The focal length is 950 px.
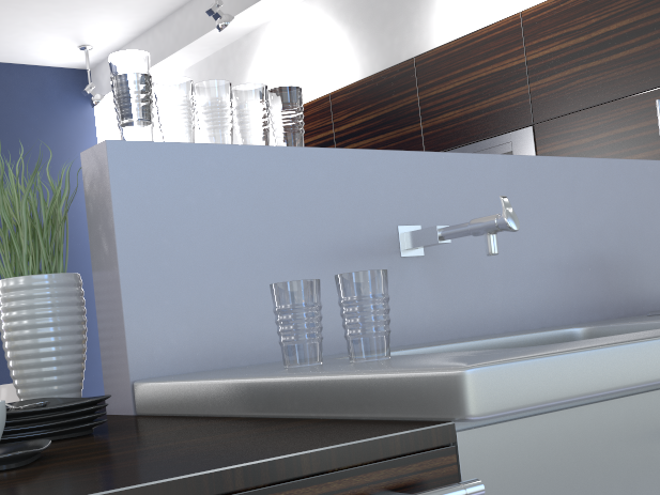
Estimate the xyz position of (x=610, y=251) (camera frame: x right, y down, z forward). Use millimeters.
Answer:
(675, 12, 2332)

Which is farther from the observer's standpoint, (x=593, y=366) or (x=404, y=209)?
(x=404, y=209)

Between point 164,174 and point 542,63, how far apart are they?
377 cm

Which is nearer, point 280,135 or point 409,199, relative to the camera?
point 280,135

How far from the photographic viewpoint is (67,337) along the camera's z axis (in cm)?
158

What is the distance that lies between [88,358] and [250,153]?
6.87 meters

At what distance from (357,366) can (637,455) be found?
34 centimetres

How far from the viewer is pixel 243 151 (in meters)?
1.69

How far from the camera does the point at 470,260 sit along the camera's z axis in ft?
6.63

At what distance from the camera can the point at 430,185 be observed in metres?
1.98

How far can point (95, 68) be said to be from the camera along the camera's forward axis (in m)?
8.50

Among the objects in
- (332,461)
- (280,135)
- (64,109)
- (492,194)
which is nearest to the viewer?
(332,461)

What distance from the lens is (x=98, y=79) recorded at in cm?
846

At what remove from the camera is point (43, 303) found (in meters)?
1.56

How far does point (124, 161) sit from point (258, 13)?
5418 millimetres

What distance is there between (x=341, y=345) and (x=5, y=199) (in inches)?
25.8

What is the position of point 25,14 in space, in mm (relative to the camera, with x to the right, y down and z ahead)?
(-2257, -1723, 7043)

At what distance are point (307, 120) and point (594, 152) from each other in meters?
2.31

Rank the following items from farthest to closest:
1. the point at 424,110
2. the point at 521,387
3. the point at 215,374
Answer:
the point at 424,110 → the point at 215,374 → the point at 521,387

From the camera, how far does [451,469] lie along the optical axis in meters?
0.94

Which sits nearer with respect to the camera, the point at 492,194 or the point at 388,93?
the point at 492,194

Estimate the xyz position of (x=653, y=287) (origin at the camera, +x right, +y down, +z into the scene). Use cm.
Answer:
(81, 10, 243)

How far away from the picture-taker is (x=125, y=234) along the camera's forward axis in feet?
5.01
